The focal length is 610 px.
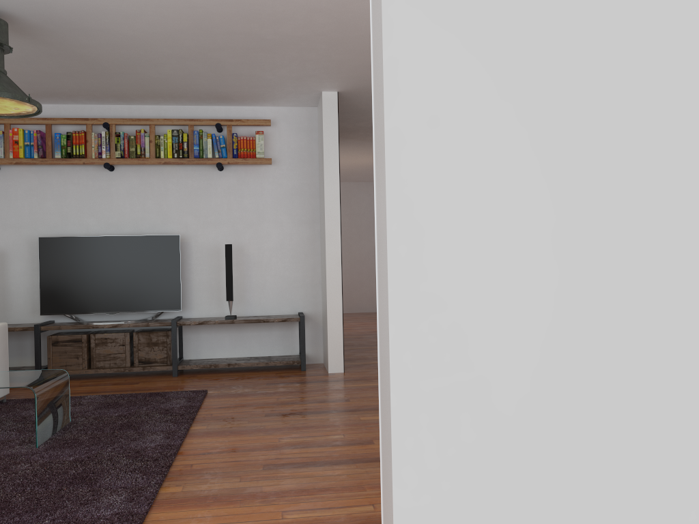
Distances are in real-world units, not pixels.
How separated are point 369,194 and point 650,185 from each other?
35.1 feet

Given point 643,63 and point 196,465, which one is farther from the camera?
point 196,465

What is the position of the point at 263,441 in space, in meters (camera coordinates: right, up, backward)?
(-0.48, -1.00, -3.36)

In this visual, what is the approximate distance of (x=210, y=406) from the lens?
423cm

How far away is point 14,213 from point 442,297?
5644 millimetres

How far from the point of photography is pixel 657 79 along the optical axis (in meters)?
1.00

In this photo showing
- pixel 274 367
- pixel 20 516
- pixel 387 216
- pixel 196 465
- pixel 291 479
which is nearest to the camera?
pixel 387 216

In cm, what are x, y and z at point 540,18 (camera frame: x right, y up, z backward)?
(31, 39, -97)

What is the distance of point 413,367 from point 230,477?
2154 mm

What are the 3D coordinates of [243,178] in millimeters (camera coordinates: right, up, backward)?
(-1022, 805, -5826)

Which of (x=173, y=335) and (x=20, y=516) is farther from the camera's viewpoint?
(x=173, y=335)

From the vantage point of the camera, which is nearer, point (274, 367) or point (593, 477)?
point (593, 477)

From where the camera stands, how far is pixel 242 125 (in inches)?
224

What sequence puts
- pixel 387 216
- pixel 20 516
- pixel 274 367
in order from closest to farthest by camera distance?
1. pixel 387 216
2. pixel 20 516
3. pixel 274 367

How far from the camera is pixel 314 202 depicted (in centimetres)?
591

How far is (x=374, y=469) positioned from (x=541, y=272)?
215cm

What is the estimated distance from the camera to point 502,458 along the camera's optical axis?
96 cm

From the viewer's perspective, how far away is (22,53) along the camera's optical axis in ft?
14.0

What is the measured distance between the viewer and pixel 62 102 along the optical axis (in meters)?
5.53

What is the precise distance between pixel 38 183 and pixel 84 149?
0.57 metres

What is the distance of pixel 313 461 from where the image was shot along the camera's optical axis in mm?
3011

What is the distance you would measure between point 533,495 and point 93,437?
3120mm

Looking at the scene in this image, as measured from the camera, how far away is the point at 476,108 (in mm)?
957
